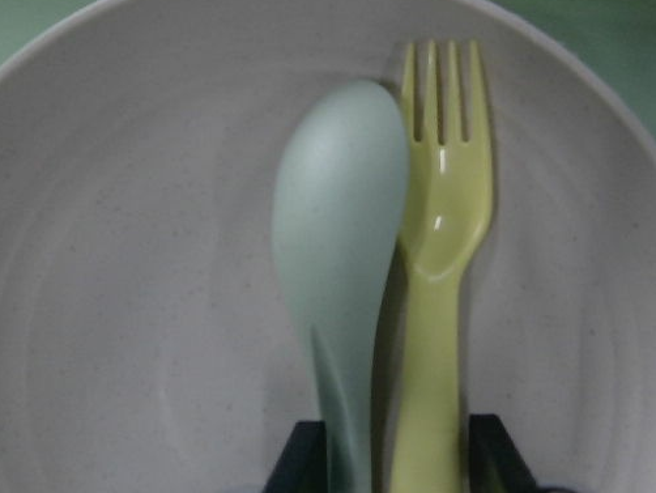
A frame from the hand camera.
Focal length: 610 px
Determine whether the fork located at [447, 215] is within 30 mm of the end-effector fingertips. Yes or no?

No.

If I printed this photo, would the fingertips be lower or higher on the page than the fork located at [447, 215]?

Lower.

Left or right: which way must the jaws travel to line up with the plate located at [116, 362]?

left

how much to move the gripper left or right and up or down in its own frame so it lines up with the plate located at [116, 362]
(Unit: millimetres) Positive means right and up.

[-75, 22]

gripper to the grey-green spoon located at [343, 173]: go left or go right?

left

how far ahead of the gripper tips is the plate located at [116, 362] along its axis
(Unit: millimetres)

5

